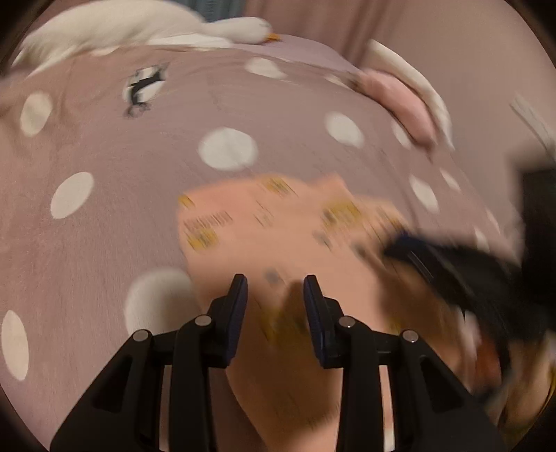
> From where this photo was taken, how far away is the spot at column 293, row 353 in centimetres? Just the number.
11.7
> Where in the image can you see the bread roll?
bread roll not visible
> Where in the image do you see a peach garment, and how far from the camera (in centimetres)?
column 278, row 223, 17.1 cm
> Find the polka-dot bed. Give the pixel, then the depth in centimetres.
column 139, row 156, 19.0 cm
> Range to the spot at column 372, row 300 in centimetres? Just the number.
14.7
